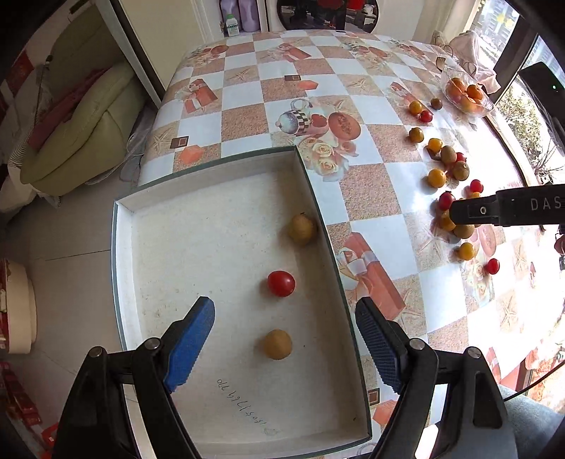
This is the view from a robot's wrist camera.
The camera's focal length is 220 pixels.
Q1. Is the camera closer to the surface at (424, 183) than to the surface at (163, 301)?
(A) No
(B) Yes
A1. A

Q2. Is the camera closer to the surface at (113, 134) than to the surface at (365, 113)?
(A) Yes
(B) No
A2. B

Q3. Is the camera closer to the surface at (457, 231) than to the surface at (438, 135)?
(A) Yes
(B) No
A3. A

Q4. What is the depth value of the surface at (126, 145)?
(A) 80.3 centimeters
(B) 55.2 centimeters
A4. A

